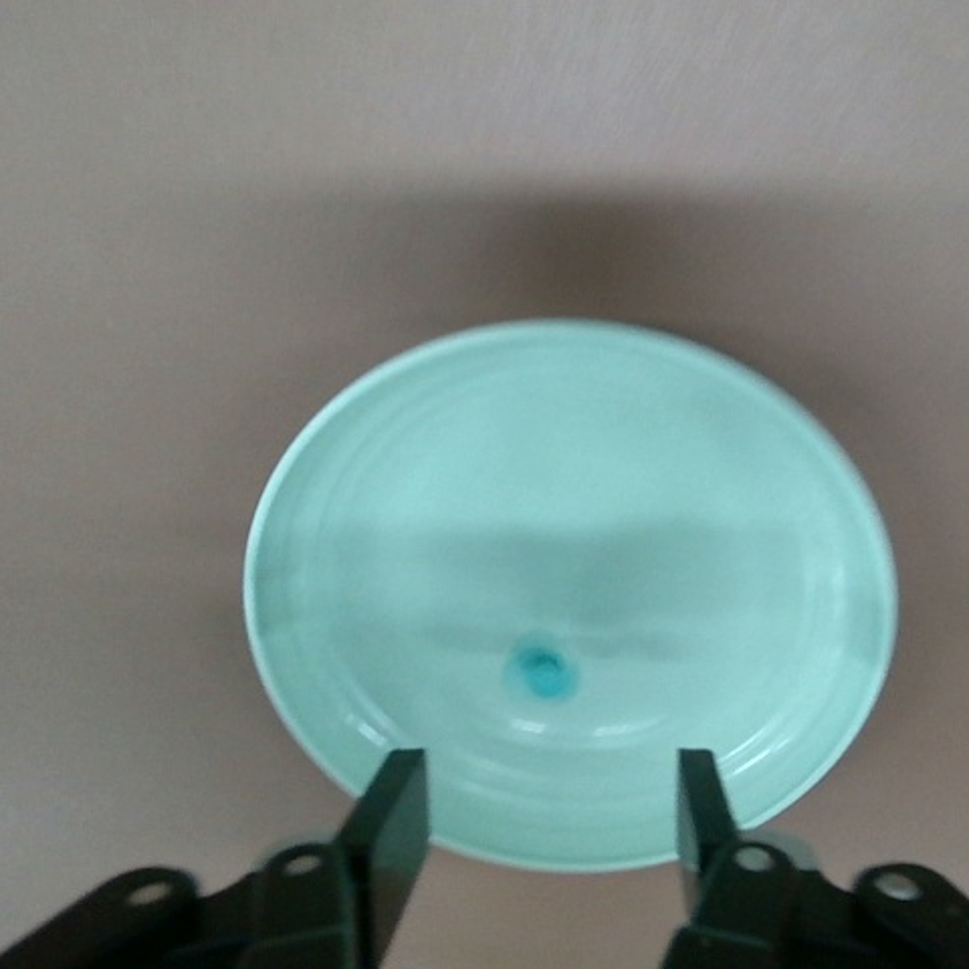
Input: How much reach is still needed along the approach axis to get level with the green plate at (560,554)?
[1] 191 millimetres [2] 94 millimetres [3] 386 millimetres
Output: [2] 94 millimetres
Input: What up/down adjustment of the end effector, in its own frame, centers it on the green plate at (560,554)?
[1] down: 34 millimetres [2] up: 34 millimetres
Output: [2] up: 34 millimetres
